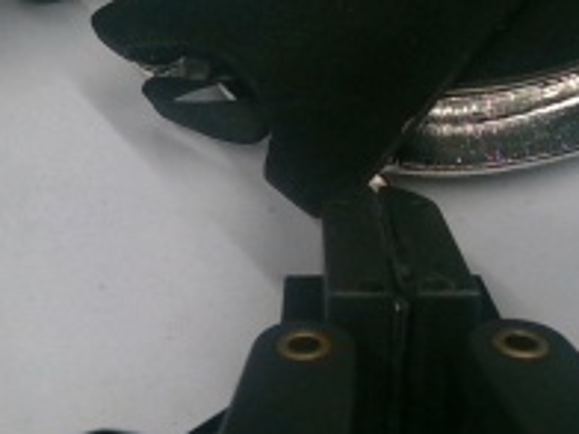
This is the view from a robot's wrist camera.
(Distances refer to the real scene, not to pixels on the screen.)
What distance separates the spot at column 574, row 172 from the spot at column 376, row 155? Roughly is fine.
about 5 centimetres
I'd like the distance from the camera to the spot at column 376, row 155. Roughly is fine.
about 10 centimetres
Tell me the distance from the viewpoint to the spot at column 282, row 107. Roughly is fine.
about 10 centimetres
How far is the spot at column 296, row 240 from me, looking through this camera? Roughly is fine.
about 12 centimetres
